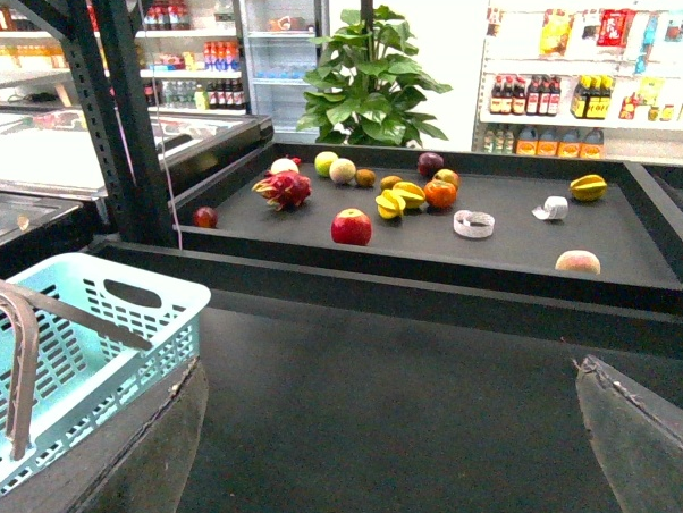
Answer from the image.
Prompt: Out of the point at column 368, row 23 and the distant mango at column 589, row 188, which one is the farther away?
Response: point at column 368, row 23

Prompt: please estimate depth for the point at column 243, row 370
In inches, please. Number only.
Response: 27.5

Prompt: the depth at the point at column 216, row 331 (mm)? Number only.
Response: 787

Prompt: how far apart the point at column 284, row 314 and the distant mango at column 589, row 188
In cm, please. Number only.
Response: 92.4

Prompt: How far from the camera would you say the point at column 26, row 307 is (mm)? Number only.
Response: 363

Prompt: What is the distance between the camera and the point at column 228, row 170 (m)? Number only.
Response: 1.328

